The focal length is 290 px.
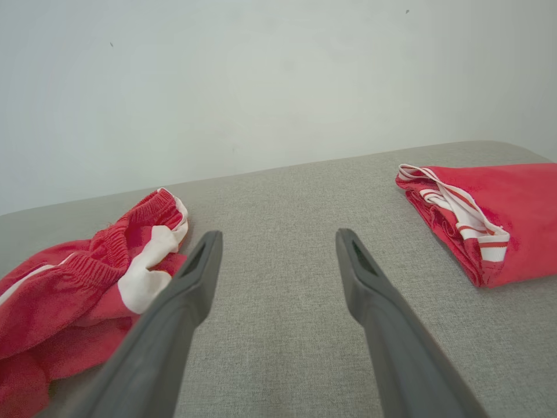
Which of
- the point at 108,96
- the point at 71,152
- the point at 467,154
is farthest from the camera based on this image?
the point at 71,152

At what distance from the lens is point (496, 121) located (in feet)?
1.951

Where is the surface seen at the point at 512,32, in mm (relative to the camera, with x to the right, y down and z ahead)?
(444, -337, 521)

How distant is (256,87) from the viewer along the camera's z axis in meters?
0.602

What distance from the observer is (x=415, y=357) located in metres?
0.060

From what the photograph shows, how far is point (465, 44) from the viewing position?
53.9 cm

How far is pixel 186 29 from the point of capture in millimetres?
564

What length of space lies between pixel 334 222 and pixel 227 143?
1.424 ft

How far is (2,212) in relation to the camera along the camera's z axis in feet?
2.542

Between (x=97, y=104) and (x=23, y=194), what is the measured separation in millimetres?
352

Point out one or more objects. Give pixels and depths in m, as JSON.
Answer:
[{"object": "garment", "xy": [63, 290], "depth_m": 0.194}]

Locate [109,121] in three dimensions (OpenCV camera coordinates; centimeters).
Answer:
(-37.4, -19.4, 65.0)

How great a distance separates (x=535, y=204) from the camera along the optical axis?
8.87 inches

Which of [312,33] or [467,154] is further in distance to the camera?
[312,33]

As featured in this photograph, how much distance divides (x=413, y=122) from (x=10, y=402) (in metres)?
0.709

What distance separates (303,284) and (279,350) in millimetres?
58

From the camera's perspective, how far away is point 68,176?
2.348 feet

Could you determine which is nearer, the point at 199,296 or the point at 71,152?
the point at 199,296
